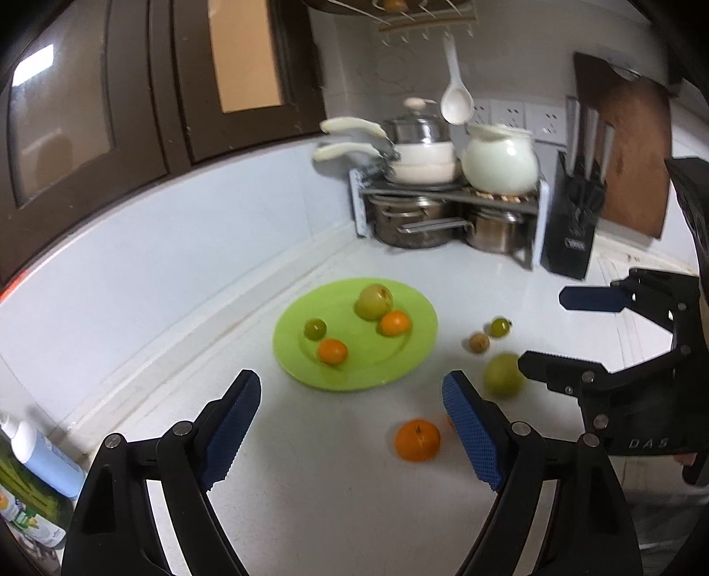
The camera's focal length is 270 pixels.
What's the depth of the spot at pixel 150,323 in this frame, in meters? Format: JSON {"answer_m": 0.307}
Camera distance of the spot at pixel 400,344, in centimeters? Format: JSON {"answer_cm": 33.4}
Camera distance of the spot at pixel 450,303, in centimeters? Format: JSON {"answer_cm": 39.4}
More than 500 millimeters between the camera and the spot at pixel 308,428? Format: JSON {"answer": false}
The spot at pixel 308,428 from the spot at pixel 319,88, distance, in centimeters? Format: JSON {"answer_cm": 67.5}
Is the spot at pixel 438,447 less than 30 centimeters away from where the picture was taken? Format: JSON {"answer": true}
